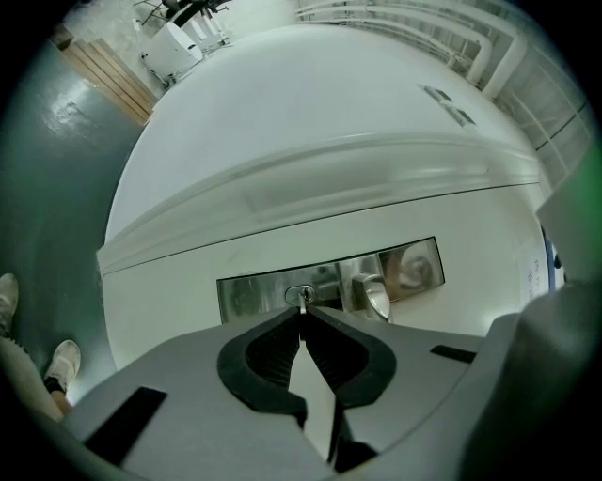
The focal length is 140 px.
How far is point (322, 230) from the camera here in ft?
0.624

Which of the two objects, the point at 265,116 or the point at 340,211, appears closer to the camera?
the point at 340,211

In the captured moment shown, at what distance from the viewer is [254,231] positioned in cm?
20.6

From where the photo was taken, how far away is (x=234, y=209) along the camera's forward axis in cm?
20.6

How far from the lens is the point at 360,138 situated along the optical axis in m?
0.178

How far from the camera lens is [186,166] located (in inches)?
10.08

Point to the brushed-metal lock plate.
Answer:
(255, 294)

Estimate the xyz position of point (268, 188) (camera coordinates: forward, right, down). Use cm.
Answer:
(19.7, -4.7, -7.3)

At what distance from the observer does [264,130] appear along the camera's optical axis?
0.238 meters

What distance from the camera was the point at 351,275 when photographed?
16.3 cm

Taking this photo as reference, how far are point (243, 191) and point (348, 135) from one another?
0.599 feet

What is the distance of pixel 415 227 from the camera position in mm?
169

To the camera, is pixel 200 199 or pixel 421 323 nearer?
pixel 421 323

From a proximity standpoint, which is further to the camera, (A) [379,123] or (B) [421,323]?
(A) [379,123]

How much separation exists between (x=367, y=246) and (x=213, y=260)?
0.233 meters

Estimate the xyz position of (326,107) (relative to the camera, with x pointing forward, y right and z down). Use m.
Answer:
(0.234, 0.055, -0.277)

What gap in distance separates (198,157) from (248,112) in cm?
16.6

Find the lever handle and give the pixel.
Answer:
(375,300)

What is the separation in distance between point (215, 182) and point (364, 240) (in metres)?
0.247
